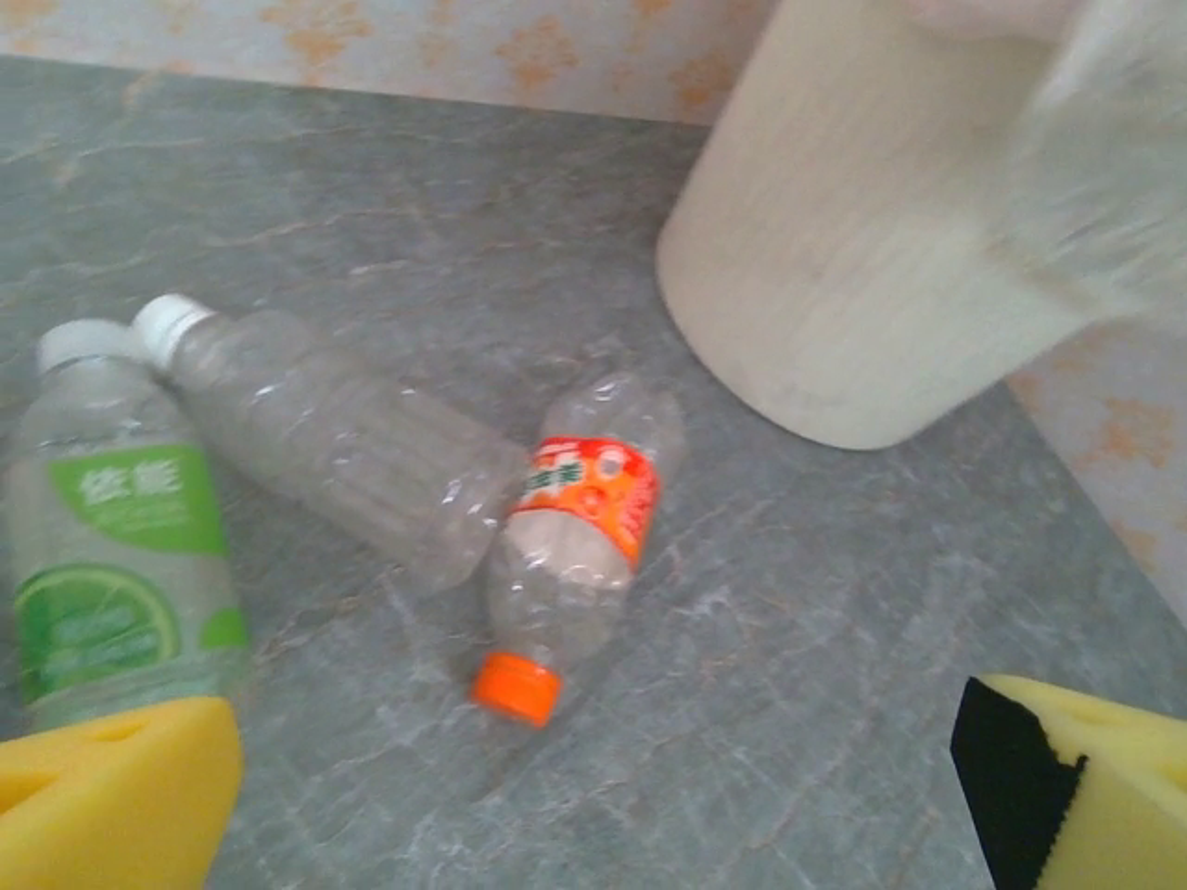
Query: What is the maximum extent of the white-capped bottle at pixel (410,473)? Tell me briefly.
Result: 16.1 centimeters or so.
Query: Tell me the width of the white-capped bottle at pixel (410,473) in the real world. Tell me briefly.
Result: Close to 5.8 centimeters.
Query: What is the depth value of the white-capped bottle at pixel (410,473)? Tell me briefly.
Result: Looks like 25.6 centimeters.
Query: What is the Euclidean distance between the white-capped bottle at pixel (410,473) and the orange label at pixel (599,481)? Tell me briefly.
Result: Roughly 7.7 centimeters.
